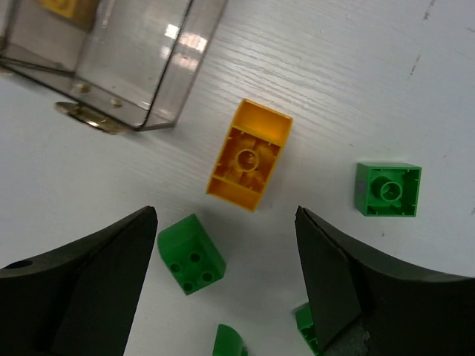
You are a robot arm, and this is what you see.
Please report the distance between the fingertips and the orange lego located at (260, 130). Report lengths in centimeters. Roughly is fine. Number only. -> 5
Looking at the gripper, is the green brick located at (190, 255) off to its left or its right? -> left
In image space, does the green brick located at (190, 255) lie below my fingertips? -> yes
